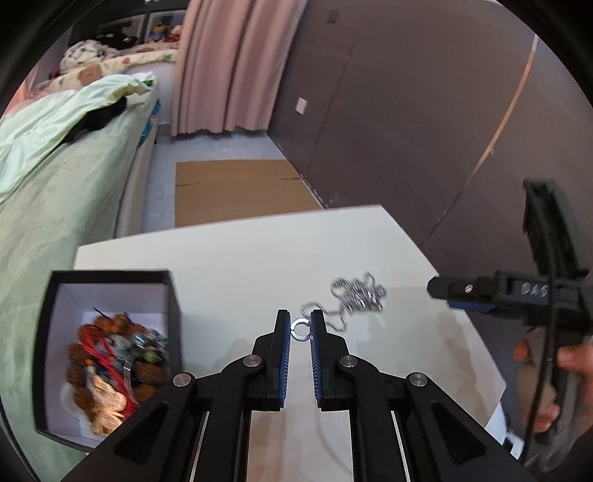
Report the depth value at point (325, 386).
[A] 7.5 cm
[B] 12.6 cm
A

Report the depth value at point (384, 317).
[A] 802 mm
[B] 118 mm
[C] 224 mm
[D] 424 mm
C

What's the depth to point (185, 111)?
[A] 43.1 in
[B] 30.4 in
A

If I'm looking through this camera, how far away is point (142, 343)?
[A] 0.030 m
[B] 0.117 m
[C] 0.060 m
B

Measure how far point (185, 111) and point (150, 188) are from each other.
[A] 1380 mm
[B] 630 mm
B

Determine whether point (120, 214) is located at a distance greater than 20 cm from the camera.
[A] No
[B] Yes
B

